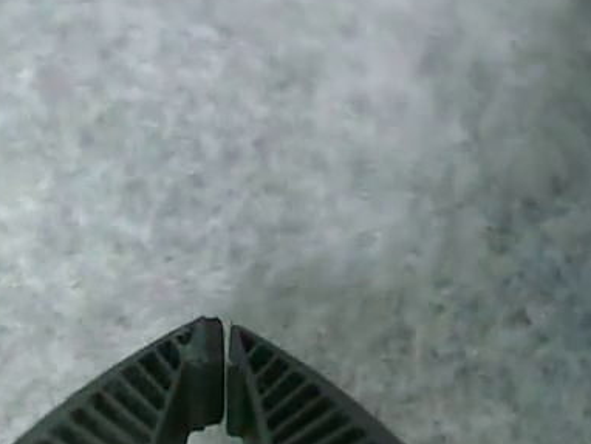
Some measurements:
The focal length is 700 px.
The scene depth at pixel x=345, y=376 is 13.5 centimeters.
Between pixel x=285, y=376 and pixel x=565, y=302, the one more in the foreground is pixel x=285, y=376.
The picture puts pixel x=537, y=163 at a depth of 14.0 centimeters.
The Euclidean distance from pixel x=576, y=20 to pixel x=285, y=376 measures 9.3 centimeters.
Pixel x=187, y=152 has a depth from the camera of 14.0 centimeters.
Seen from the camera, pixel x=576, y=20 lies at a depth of 14.3 centimeters.
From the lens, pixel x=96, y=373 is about 13.6 centimeters away.
